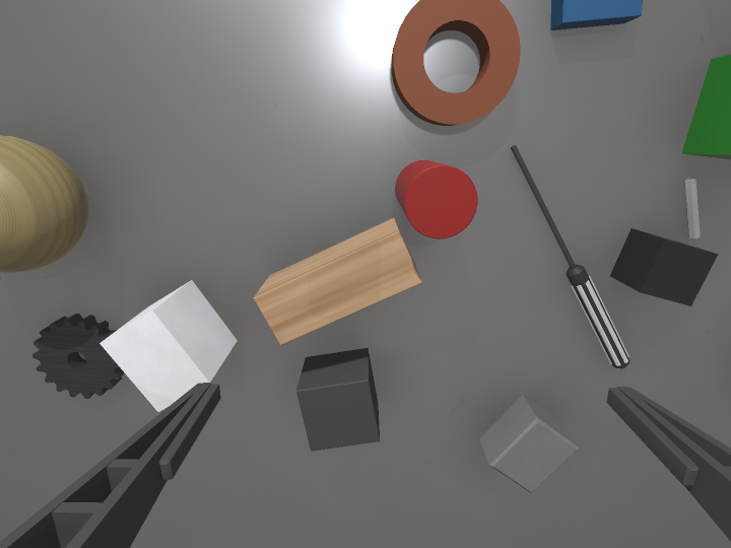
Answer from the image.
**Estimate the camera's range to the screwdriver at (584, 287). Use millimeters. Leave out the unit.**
254

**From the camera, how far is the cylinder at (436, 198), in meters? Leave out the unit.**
0.188

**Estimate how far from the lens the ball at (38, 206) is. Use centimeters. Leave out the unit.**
20.0

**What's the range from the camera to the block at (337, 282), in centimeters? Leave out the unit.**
22.2

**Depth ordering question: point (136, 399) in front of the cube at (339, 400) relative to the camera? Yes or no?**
No.

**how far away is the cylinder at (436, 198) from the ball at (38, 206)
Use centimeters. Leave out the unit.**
17.9

